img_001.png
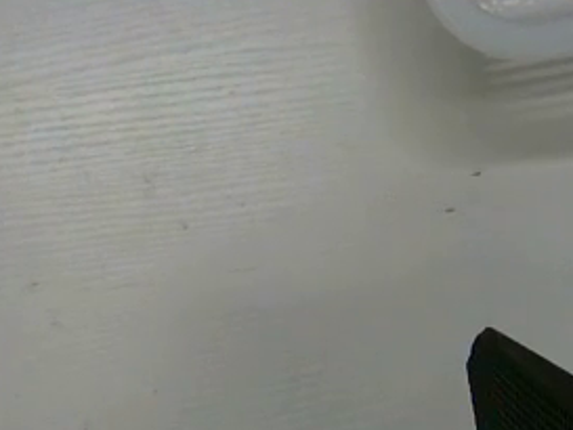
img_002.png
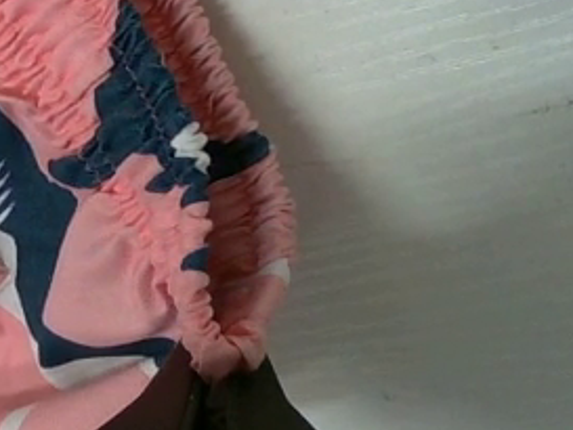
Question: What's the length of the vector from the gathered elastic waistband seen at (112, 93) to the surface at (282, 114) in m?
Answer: 0.028 metres

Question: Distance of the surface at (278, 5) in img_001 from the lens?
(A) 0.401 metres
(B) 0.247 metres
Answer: A

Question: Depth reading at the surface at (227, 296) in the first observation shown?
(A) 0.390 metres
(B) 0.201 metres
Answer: A

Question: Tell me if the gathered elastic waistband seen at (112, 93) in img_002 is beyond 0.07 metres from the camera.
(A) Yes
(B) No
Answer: A

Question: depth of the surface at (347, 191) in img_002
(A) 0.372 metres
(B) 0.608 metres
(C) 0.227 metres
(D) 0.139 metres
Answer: D

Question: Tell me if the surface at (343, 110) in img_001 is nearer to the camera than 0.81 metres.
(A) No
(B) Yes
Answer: B

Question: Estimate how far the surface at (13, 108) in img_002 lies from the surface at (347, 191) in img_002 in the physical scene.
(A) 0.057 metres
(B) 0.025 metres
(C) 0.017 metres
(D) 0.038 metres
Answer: A

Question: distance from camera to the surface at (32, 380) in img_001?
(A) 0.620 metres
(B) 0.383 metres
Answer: B

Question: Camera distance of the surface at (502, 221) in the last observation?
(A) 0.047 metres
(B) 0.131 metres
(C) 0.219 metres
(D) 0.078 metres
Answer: B

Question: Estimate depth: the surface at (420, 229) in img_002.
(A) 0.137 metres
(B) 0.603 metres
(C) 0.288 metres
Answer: A

